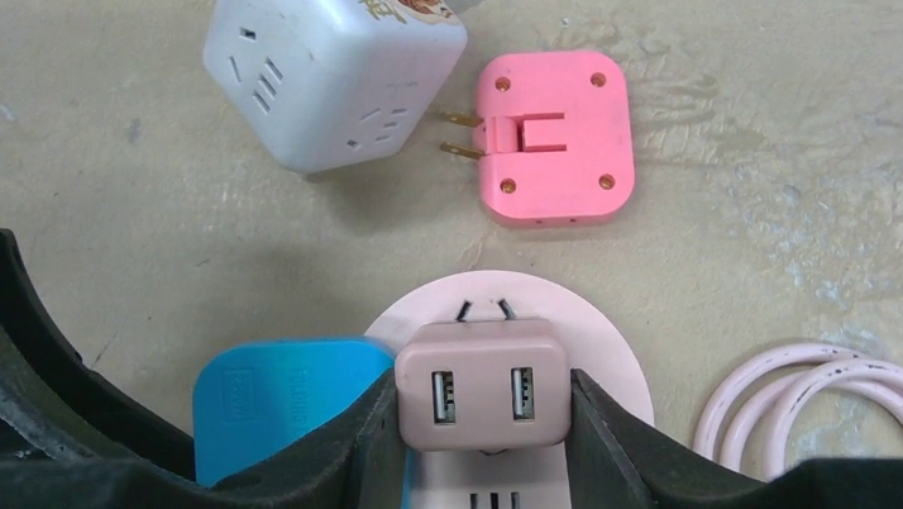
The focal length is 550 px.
1. To slide the pink square plug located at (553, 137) away from the white cube adapter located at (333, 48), which way do I push it, right or left, from the camera's view?
right
2. Looking at this photo, which side of the pink square plug holds the white cube adapter, left or right?
left
